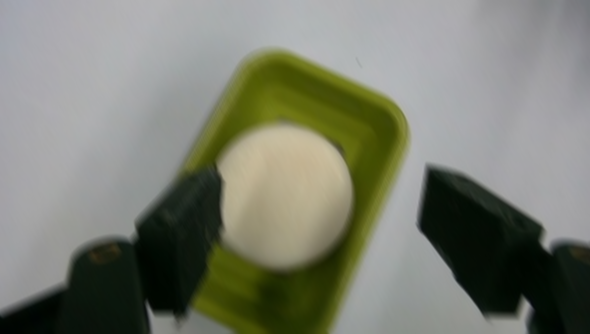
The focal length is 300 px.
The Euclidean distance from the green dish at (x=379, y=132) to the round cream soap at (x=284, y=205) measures 3 inches.
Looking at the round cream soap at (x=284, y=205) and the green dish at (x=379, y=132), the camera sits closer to the round cream soap.
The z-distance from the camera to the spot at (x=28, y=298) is 6 inches.
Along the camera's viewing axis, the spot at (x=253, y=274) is 6 inches out.
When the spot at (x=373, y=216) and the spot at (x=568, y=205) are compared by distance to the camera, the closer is the spot at (x=373, y=216).
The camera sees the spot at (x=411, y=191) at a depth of 7 inches.
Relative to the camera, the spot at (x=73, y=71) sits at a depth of 7 inches.
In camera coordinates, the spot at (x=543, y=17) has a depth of 8 inches.
